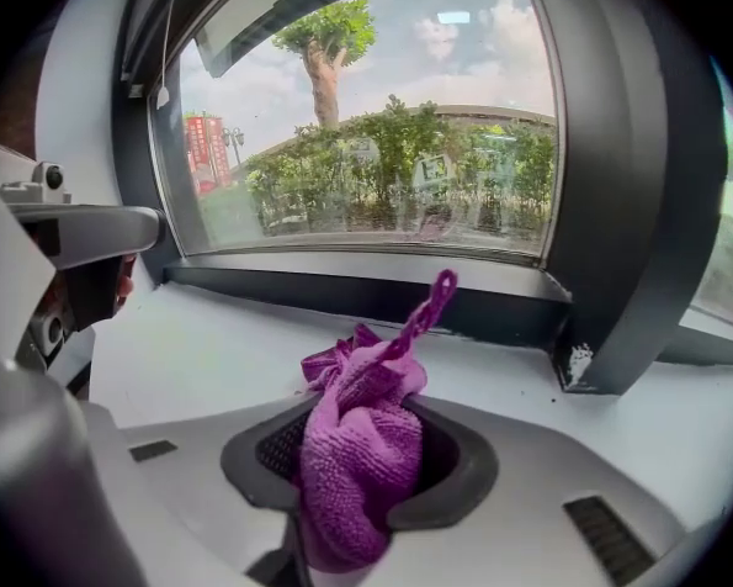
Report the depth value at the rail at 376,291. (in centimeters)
16.4 centimeters.
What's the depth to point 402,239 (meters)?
0.223 meters.
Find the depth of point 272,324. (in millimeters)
206 millimeters.
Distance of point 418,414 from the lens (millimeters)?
72 millimeters.
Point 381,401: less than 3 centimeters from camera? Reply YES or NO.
NO.
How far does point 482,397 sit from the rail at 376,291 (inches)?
4.7 inches.
